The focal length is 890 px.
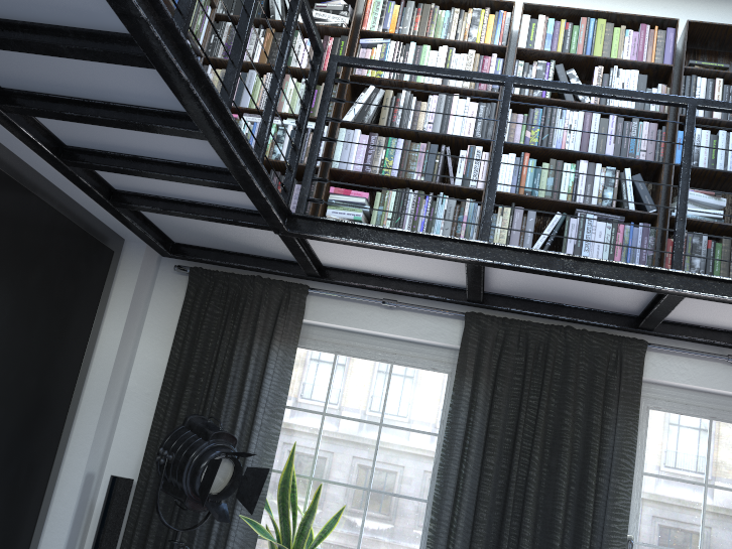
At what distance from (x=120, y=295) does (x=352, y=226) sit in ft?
4.96

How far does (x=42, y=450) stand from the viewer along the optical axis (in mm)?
4389

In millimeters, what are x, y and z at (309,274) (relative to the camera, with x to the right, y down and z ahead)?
(-311, -2, 4896)

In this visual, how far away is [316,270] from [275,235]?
0.39 meters

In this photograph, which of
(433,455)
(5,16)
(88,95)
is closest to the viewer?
(5,16)

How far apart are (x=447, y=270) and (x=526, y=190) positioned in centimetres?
64

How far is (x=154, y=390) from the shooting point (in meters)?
4.94

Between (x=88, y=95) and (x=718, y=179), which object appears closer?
(x=88, y=95)

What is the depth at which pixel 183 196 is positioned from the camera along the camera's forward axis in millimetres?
4126

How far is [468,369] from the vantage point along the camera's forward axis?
4672 millimetres

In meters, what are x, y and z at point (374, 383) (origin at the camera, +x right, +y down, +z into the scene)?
(0.05, 0.59, 4.95)

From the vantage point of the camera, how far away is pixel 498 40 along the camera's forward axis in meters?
4.95

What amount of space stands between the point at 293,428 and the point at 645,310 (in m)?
1.96

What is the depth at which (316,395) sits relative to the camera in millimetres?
4972

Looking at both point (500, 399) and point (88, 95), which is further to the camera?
point (500, 399)

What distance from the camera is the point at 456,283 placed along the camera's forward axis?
4.73 metres

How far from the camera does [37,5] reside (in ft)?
8.19

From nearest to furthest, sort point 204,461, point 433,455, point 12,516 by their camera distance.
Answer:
point 204,461 < point 12,516 < point 433,455

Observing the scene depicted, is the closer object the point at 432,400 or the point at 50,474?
the point at 50,474

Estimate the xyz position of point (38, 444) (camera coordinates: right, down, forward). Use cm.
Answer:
(-156, 81, 434)

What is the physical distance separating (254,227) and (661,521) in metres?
2.54

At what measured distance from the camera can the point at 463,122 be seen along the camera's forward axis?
483cm

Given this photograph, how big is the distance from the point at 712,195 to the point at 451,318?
1501 millimetres
